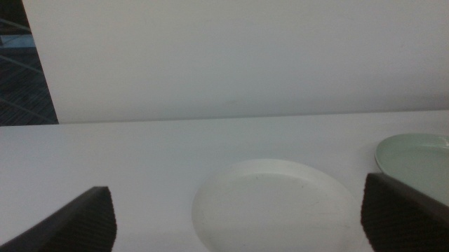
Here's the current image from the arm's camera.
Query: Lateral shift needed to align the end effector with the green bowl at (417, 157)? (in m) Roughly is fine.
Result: 0.28 meters right
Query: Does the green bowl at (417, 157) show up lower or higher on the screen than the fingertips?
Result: higher
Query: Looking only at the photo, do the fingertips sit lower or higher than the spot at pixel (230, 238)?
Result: higher
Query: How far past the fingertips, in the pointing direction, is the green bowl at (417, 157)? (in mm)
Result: 309 millimeters
